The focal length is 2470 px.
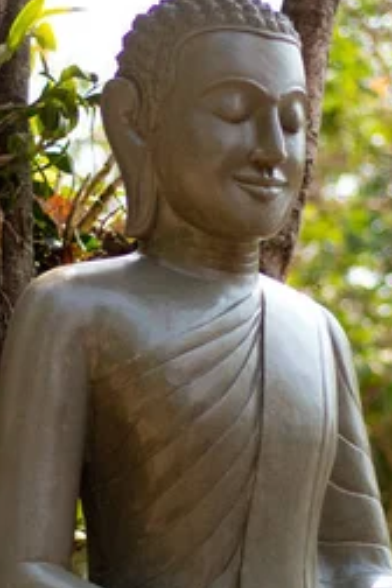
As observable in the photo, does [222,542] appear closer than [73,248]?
Yes

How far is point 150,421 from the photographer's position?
4.90 meters

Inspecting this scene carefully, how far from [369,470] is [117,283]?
725 mm

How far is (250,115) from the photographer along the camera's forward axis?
507 centimetres

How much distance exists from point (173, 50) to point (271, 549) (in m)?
1.06

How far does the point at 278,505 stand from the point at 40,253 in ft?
4.65

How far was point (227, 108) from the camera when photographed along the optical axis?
506cm

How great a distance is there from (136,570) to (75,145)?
154cm

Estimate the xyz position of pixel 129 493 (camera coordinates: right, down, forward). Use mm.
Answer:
(-133, 399, 4941)

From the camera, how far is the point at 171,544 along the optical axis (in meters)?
4.90

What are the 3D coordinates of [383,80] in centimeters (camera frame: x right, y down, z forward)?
(96, -109, 1260)

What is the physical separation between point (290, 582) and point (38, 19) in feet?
5.59

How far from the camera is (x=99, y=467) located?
4.97m

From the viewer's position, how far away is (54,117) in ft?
19.4

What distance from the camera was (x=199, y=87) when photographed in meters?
5.07

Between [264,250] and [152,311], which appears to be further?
[264,250]

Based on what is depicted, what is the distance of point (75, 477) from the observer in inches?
190

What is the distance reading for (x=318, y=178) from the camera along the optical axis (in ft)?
42.9

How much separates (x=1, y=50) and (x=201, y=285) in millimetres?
1039

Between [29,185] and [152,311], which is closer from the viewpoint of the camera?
[152,311]

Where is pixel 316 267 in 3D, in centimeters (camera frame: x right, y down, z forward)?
(63, -14, 1292)
